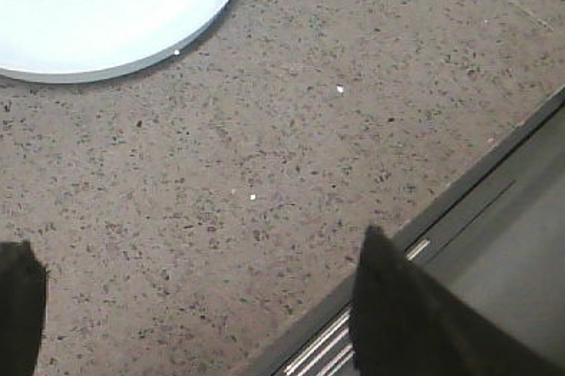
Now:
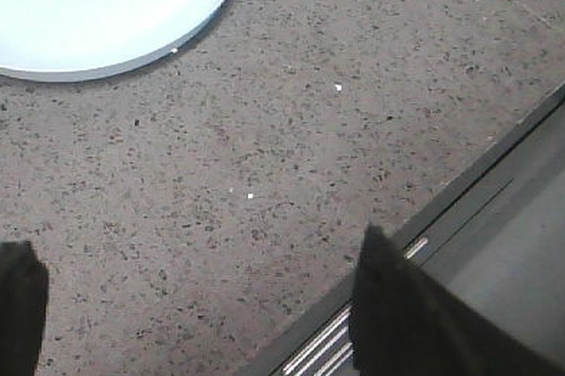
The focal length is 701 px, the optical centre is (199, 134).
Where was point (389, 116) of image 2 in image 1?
[390, 118]
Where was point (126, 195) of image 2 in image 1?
[129, 196]
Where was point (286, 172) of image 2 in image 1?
[287, 174]
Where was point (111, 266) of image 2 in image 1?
[113, 266]
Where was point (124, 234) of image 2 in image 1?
[126, 235]
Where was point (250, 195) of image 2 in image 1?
[252, 196]
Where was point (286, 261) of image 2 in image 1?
[287, 262]
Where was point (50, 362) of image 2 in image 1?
[53, 361]
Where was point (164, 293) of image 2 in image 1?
[166, 293]
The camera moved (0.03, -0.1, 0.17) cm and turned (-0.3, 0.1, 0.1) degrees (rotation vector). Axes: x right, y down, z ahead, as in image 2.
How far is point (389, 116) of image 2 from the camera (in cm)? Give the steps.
In image 1: (390, 118)
Lens distortion: small
Without the rotation = (390, 118) rotated by (0.3, -0.1, -0.1) degrees = (389, 114)
Shift in y = 114 - 116 = -2 px, too small to triangulate
Depth by eye ≈ 32.4 cm
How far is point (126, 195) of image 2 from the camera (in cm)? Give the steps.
In image 1: (129, 196)
Lens distortion: small
Without the rotation = (129, 196) rotated by (0.3, -0.1, -0.1) degrees = (128, 192)
Shift in y = 192 - 195 = -3 px, too small to triangulate
Depth by eye ≈ 30.1 cm
